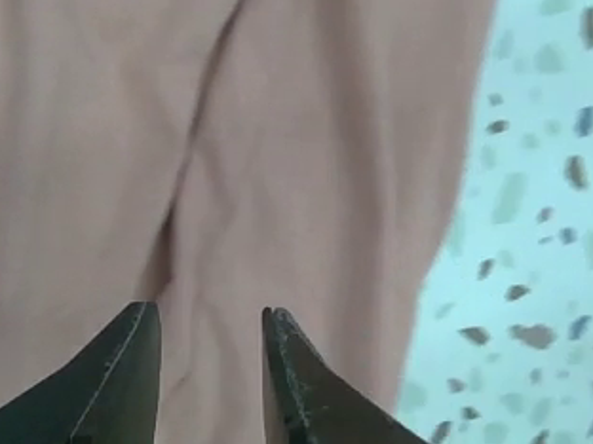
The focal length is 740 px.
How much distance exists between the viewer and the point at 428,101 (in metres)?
0.312

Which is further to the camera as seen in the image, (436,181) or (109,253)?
(436,181)

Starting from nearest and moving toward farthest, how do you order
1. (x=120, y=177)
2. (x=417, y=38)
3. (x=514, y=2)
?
(x=120, y=177) → (x=417, y=38) → (x=514, y=2)

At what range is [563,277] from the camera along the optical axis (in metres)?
0.375

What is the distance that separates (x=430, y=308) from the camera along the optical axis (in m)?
0.331

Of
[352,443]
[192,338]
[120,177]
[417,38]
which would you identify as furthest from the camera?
[417,38]

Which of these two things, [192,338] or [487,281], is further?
[487,281]

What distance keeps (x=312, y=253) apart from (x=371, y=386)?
60 millimetres

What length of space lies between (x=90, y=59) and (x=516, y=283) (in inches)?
8.87

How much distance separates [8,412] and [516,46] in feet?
0.993

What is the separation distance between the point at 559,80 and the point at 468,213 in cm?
8.2

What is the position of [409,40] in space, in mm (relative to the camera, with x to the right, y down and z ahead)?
(45, -73, 300)

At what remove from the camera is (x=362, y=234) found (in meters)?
0.297

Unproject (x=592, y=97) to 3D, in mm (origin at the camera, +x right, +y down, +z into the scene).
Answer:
(145, -61, 371)

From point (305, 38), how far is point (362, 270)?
0.094m

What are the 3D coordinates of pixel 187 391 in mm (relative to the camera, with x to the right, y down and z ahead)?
(-40, 62, 270)

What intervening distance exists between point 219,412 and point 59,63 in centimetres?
13.8

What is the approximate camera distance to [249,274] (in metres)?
0.277

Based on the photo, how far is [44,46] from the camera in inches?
8.92

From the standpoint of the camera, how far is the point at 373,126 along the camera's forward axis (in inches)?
11.27

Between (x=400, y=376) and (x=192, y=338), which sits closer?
(x=192, y=338)

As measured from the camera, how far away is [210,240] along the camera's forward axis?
26.8 cm

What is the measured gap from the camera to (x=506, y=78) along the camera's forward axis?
1.111 feet
